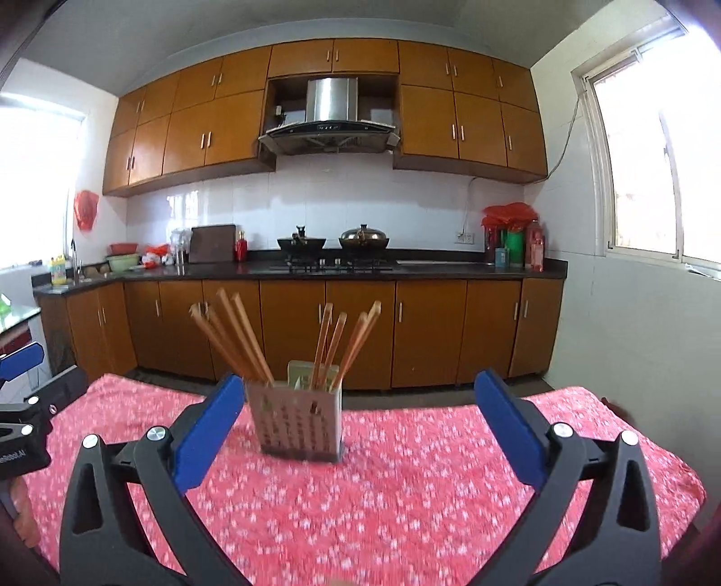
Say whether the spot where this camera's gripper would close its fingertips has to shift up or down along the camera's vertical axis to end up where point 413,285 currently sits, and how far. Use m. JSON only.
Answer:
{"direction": "up", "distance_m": 0.078}

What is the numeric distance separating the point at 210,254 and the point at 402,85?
1892 millimetres

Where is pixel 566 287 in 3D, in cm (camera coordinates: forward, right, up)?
(151.0, 139.7, 3.9)

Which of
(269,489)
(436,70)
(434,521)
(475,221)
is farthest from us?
(475,221)

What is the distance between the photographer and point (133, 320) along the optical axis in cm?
154.8

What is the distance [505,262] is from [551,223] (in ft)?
1.612

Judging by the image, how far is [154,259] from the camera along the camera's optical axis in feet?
6.142

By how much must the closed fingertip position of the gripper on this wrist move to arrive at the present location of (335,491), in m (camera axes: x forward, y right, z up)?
(0.182, -0.035, -0.236)

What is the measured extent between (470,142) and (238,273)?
1692 millimetres

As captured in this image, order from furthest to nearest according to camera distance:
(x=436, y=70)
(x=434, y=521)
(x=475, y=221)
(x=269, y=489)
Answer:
(x=475, y=221)
(x=436, y=70)
(x=269, y=489)
(x=434, y=521)

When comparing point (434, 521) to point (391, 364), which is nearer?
point (434, 521)

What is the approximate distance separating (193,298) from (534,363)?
2.316m

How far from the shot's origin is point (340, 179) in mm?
1960

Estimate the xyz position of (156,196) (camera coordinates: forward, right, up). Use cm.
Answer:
(194.9, -187.7, 88.8)

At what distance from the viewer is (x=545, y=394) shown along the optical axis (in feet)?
1.718

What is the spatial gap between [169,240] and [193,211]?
13.83 inches

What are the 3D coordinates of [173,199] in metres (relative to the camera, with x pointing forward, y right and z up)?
(1.964, -1.657, 0.826)

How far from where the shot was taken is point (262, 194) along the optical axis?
1.972 meters

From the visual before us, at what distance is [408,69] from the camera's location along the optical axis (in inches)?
56.86

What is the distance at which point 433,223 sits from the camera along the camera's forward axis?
2.028m

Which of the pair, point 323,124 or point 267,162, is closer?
point 323,124

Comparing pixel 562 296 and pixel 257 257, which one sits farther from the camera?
pixel 257 257

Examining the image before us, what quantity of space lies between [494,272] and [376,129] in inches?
44.43

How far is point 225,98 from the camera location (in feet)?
4.788

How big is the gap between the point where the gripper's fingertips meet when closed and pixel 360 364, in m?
1.535

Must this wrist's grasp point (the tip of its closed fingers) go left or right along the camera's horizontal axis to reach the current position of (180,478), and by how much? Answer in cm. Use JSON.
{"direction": "left", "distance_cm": 5.1}

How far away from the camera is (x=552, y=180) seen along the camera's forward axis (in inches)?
61.41
